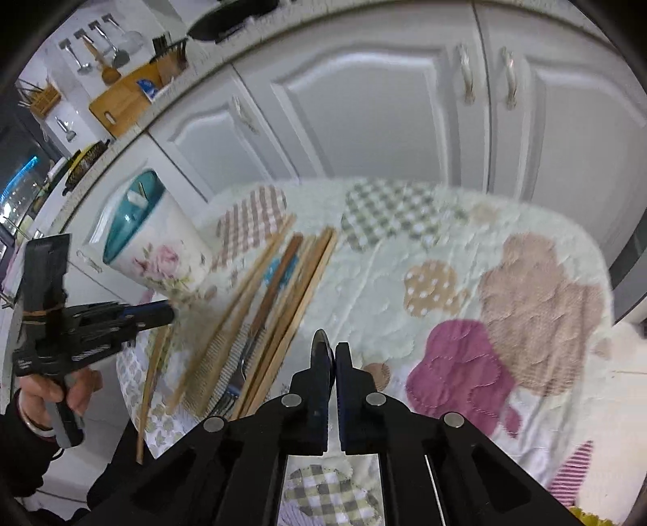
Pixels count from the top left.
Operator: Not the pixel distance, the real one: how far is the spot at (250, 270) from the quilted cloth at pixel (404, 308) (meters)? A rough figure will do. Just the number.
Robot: 0.17
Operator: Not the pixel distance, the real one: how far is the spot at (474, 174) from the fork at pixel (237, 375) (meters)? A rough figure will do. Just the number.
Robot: 0.51
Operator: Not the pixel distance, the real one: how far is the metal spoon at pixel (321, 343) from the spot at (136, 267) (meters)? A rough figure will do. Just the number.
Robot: 0.23
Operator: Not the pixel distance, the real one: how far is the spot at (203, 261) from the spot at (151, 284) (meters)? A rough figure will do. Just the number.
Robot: 0.07
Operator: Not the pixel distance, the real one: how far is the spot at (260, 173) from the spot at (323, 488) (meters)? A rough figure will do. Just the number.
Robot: 0.69
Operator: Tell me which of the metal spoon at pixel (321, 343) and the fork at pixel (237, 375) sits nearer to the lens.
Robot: metal spoon
